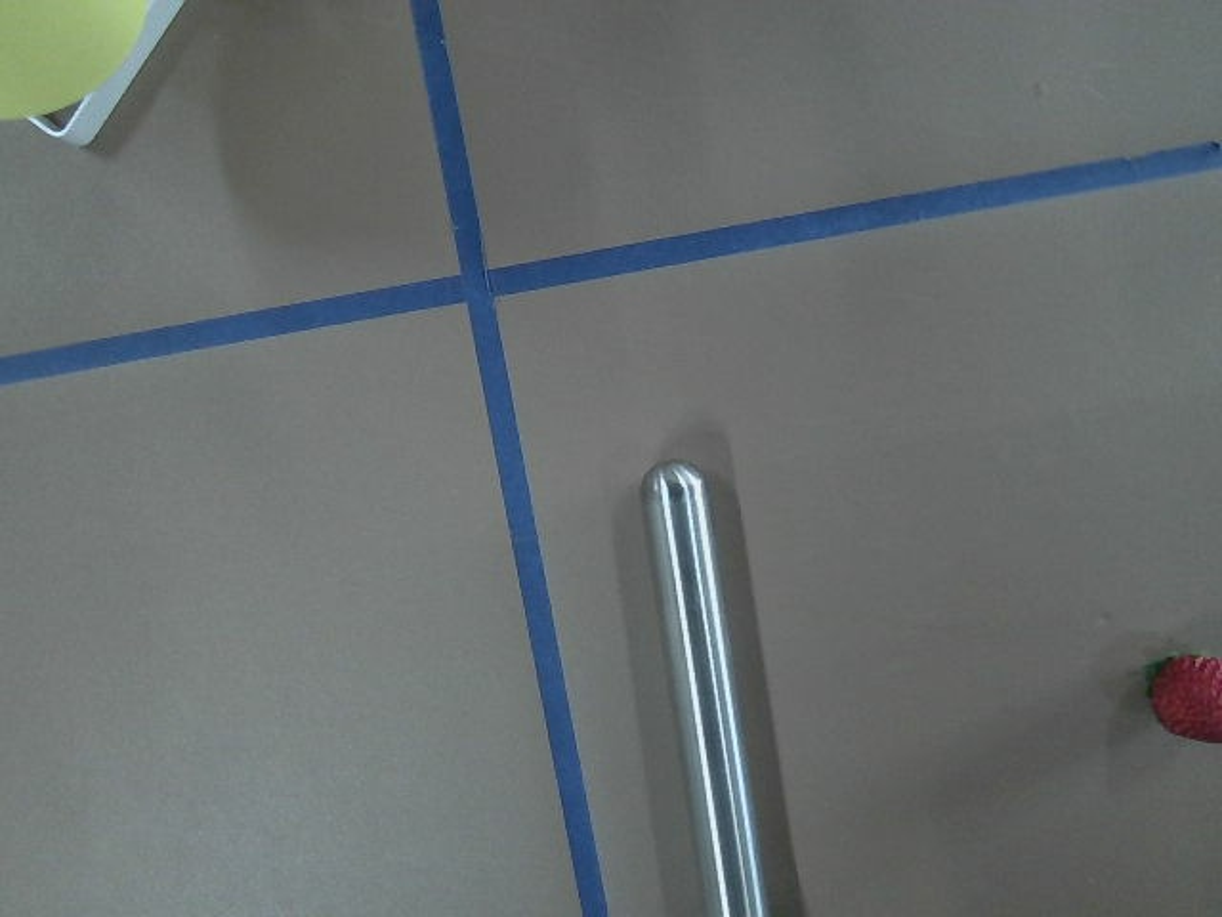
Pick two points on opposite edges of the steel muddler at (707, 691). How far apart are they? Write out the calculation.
Real size ~ 2.1 cm
Opposite edges: (675, 696), (734, 687)
Apparent size = sqrt((734 - 675)**2 + (696 - 687)**2) = 60 px
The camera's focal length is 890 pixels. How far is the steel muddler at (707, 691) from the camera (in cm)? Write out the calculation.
Distance from the camera = focal length * real size / apparent size = 890 * 2.1 / 60 = 31.1 cm
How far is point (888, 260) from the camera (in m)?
0.312
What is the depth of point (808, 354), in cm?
31.6
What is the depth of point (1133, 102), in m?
0.306
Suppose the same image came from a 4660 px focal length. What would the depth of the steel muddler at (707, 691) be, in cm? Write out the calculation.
Distance from the camera = focal length * real size / apparent size = 4660 * 2.1 / 60 = 163.1 cm
